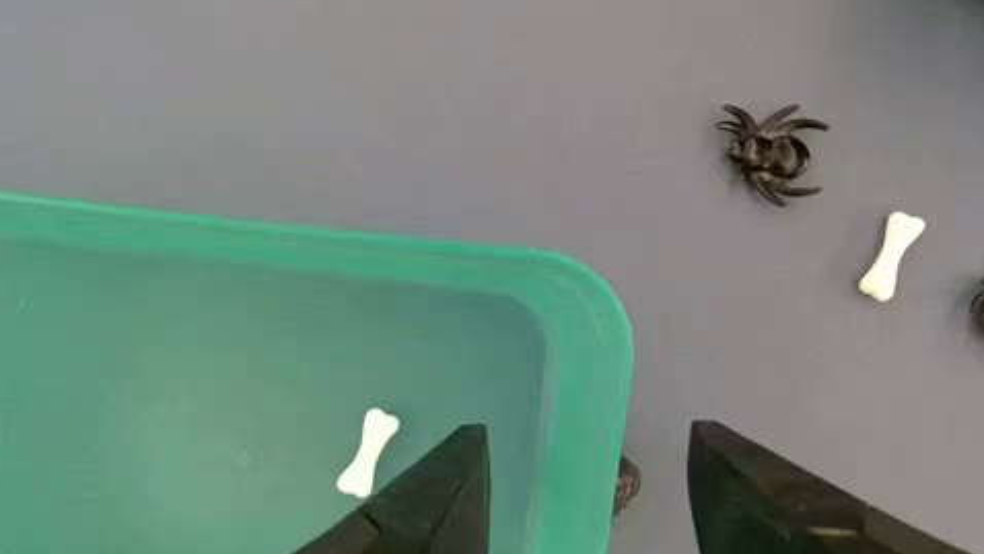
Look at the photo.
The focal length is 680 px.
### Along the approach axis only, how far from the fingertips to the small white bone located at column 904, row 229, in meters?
0.093 m

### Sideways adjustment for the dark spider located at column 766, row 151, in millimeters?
Right 57 mm

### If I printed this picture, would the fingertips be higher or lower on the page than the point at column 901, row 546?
Higher

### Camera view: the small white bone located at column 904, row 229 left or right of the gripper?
Right

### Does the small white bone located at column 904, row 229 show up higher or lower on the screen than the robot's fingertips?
Higher

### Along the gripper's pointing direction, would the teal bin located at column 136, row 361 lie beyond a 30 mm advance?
Yes

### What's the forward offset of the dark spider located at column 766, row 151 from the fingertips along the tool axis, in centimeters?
9.8 cm

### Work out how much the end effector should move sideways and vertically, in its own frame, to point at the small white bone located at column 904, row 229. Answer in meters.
Right 0.097 m, then up 0.023 m

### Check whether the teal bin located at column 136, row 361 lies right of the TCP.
No

